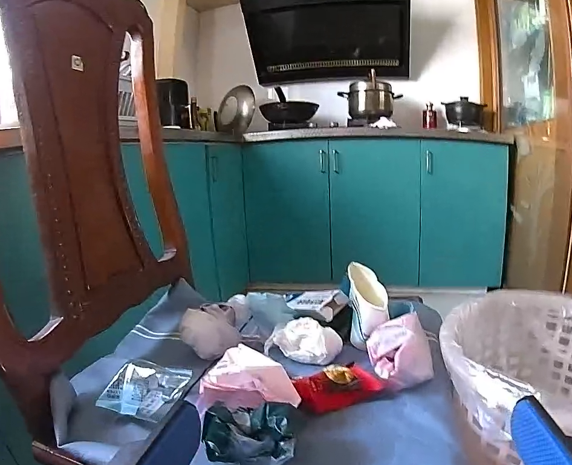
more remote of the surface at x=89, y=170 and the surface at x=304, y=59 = the surface at x=304, y=59
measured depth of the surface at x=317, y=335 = 39cm
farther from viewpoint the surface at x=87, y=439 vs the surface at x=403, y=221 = the surface at x=403, y=221
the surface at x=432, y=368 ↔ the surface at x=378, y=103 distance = 170cm
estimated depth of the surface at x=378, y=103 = 179cm
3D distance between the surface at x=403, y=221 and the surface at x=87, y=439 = 159cm
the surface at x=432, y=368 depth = 33cm
